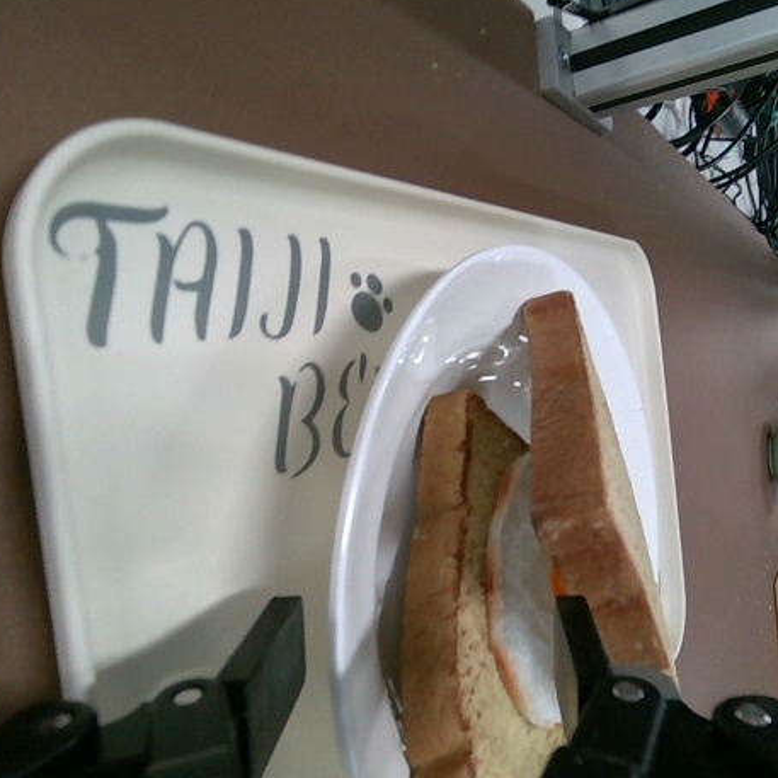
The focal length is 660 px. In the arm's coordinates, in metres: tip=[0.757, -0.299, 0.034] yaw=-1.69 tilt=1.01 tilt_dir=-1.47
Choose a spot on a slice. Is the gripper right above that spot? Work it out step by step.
Slice: pixel (588, 523)
Going straight down, the gripper lands at: (379, 618)
Error right in the image ≈ 0.016 m
Error up in the image ≈ 0.025 m
Image right, in the arm's axes = (cos(yaw), sin(yaw)) = (cos(-1.69), sin(-1.69)) = (-0.119, -0.993)
Image up, in the arm's axes = (-sin(yaw), cos(yaw)) = (0.993, -0.119)
Move = error right × image right + error up × image up = 0.016 × (-0.119, -0.993) + 0.025 × (0.993, -0.119) = (0.023, -0.019) m
Target = tip + move = (0.757, -0.299) + (0.023, -0.019) = (0.780, -0.318) m
Length of the move = √(0.023² + (-0.019)²) = 0.030 m
Lined up (within 0.02 m)? 0.030 ≥ 0.02, so no
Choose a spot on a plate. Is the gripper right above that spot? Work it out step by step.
Plate: pixel (458, 343)
Going straight down, the gripper lands at: (379, 618)
Error right in the image ≈ 0.057 m
Error up in the image ≈ 0.080 m
Image right, in the arm's axes = (cos(yaw), sin(yaw)) = (cos(-1.69), sin(-1.69)) = (-0.119, -0.993)
Image up, in the arm's axes = (-sin(yaw), cos(yaw)) = (0.993, -0.119)
Move = error right × image right + error up × image up = 0.057 × (-0.119, -0.993) + 0.080 × (0.993, -0.119) = (0.073, -0.066) m
Target = tip + move = (0.757, -0.299) + (0.073, -0.066) = (0.830, -0.365) m
Length of the move = √(0.073² + (-0.066)²) = 0.098 m
Lined up (within 0.02 m)? 0.098 ≥ 0.02, so no
